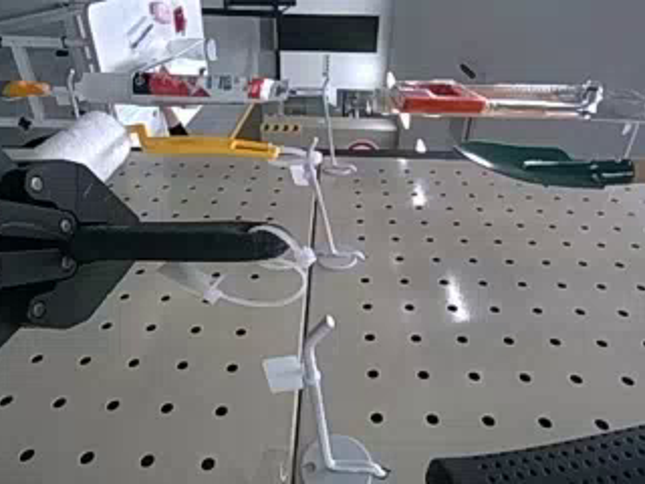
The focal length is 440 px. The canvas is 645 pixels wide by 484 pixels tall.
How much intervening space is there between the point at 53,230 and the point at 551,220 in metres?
0.41

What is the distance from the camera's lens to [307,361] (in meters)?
0.16

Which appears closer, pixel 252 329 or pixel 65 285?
pixel 65 285

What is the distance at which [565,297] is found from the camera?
315mm

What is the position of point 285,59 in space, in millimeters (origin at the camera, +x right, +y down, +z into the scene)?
(-430, -2097, 4998)

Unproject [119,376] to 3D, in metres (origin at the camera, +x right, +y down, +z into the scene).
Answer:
(-0.115, 0.076, 0.247)

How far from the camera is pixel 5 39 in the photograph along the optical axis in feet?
4.46

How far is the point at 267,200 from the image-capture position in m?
0.43

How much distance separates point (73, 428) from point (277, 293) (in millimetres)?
145

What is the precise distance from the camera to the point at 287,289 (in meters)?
0.32

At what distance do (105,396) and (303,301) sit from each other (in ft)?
0.44

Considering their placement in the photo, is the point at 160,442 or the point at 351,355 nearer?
the point at 160,442

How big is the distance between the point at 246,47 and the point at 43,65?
3374 millimetres

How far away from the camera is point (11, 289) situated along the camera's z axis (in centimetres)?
11.1

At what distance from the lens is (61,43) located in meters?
1.41

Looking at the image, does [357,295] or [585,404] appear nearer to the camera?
[585,404]

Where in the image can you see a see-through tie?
[305, 259]

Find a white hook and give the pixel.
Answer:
(321, 212)

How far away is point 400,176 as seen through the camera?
0.48m
